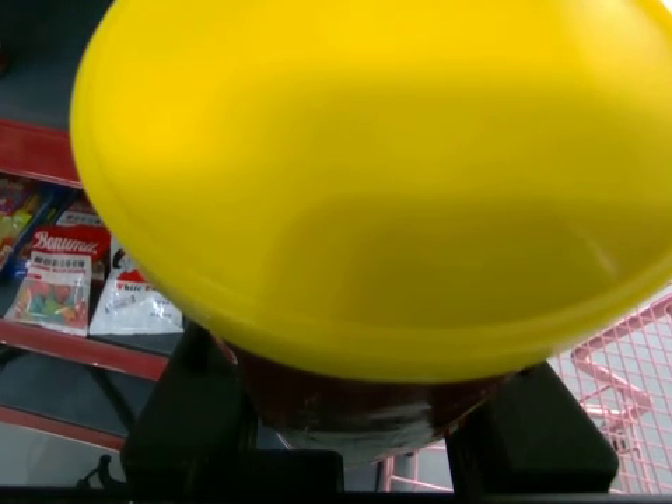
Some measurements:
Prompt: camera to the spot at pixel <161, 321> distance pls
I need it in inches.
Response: About 26.1 in

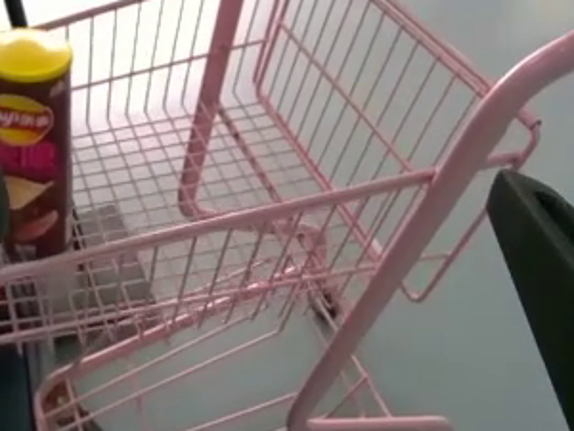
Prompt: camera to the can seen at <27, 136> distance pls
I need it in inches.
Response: About 18.7 in

